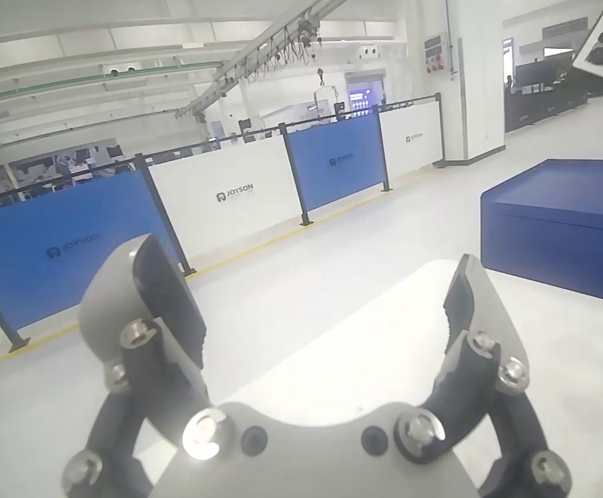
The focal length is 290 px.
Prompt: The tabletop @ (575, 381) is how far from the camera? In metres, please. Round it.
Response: Maybe 0.4 meters.

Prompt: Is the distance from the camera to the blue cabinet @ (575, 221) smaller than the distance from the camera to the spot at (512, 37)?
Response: Yep.

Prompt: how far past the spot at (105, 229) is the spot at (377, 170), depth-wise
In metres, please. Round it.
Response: 1.3 meters behind.

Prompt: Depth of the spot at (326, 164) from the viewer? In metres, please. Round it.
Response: Roughly 3.4 meters.

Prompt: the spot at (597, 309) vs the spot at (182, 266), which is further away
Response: The spot at (182, 266) is farther.

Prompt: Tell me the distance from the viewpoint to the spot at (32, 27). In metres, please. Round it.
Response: I'd estimate 3.7 meters.

